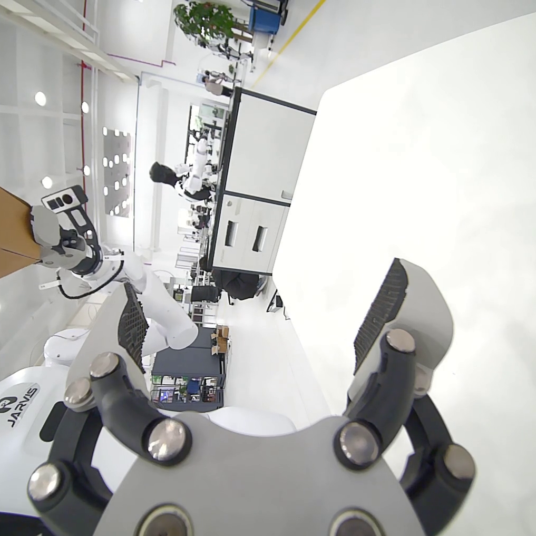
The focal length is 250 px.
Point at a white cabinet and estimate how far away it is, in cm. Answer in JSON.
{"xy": [257, 210], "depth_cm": 107.1}
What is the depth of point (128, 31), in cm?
552.7
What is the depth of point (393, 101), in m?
0.403
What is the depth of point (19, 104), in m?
4.107
